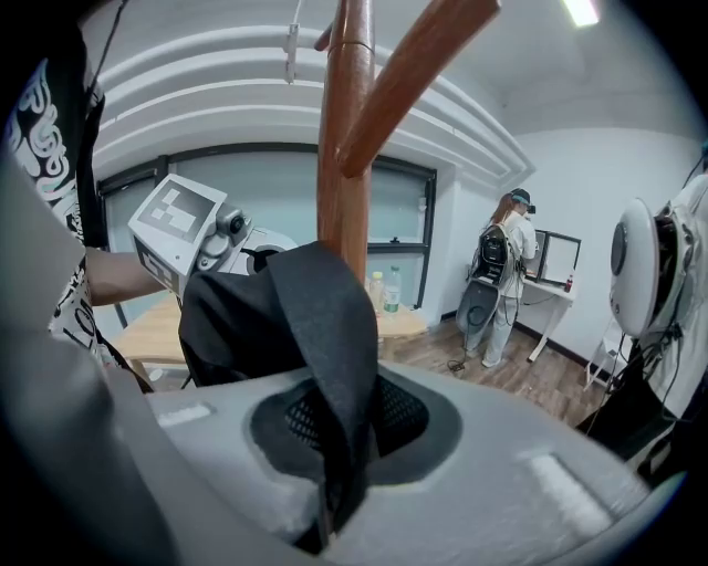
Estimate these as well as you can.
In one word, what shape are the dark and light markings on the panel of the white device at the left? Squares
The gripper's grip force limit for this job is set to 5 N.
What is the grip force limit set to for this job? 5 N
What's the range from the camera to the spot at column 410, row 263 (feet)? Number only. 6
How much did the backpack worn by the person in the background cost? Can't tell from the photo
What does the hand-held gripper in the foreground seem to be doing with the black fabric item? Hanging it on or taking it off a wooden rack
Looking at this photo, is the spot at column 500, row 178 or the post at column 344, row 167 farther from where the picture was taken? spot at column 500, row 178
the depth at the spot at column 465, row 210 (feet)? Number only. 5
